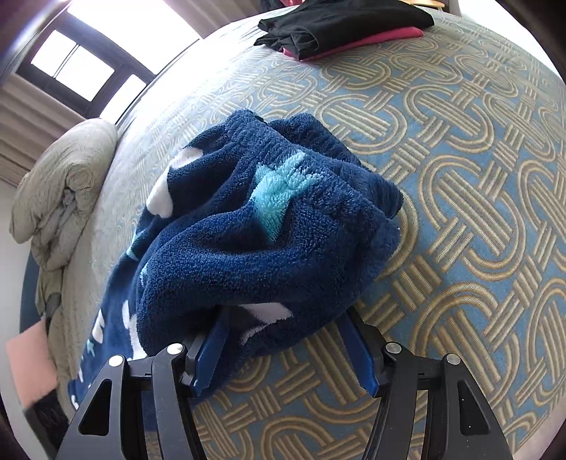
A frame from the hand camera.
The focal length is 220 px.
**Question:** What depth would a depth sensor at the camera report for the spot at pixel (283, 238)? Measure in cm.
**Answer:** Roughly 9.5 cm.

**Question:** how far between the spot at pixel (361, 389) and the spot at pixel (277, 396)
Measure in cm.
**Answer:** Roughly 5.7 cm.

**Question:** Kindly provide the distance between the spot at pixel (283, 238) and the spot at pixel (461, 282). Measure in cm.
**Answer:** Roughly 10.6 cm.

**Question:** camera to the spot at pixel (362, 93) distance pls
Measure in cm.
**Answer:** Roughly 16.4 cm.

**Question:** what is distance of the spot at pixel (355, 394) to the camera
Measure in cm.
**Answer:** Roughly 10.4 cm.

